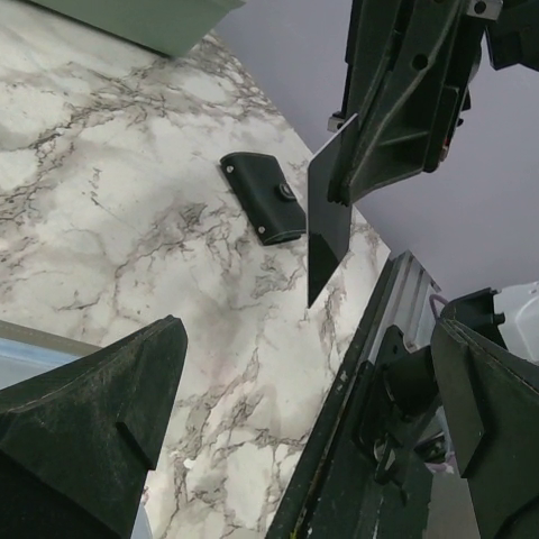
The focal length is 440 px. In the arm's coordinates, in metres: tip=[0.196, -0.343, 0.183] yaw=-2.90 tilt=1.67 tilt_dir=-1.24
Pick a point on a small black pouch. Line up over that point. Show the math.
Small black pouch: at (254, 174)
Where the gripper would land: (88, 479)
Error right in the picture ~ 0.037 m
Error up in the picture ~ 0.321 m
Picture right, in the arm's axes = (cos(yaw), sin(yaw)) = (cos(-2.90), sin(-2.90)) = (-0.971, -0.239)
Picture up, in the arm's axes = (-sin(yaw), cos(yaw)) = (0.239, -0.971)
Move = error right * picture right + error up * picture up = 0.037 * (-0.971, -0.239) + 0.321 * (0.239, -0.971) = (0.041, -0.321) m
New position = tip + move = (0.196, -0.343) + (0.041, -0.321) = (0.237, -0.664) m
Length of the move = sqrt(0.041**2 + (-0.321)**2) = 0.324 m
Lined up to begin with (within 0.02 m)? 0.324 >= 0.02, so no
